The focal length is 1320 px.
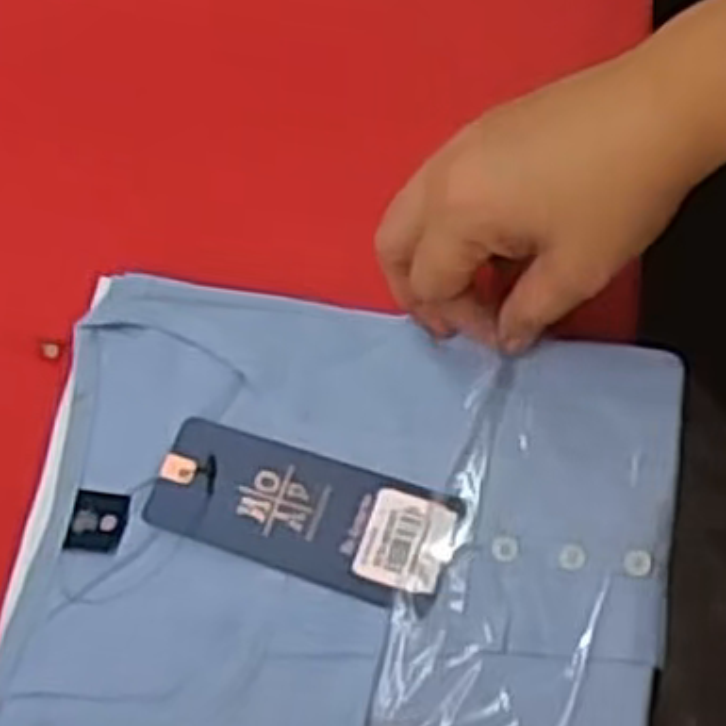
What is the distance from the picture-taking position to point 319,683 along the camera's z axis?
1.702 ft

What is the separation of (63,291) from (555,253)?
23.6 centimetres

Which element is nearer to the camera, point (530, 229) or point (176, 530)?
point (530, 229)

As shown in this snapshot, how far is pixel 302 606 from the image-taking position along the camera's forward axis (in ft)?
1.711

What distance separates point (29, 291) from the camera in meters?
0.607

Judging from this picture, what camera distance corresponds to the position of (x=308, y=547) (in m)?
0.526

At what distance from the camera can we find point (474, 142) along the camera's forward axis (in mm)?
497

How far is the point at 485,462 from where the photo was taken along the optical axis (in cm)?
53.3

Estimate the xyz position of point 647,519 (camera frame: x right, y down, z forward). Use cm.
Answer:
(11.3, 6.2, 52.3)

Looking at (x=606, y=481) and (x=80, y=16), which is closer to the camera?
(x=606, y=481)

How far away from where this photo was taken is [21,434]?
0.591 m

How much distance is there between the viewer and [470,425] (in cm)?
54.1

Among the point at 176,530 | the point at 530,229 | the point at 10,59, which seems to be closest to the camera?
the point at 530,229

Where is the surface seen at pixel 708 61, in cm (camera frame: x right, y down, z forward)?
(11.9, -10.4, 44.4)

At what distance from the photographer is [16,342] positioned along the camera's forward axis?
1.977ft

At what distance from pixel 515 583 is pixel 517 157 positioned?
6.44 inches

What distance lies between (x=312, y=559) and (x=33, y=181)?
225mm

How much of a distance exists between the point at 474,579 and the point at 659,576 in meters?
0.073

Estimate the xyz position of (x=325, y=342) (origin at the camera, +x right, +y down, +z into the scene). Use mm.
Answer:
(-16, -9, 571)

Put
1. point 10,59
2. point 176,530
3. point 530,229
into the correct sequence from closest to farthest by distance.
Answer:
1. point 530,229
2. point 176,530
3. point 10,59

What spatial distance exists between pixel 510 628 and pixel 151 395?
0.177m

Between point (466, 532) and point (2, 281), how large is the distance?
24.2 cm

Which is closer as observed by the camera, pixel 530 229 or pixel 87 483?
pixel 530 229
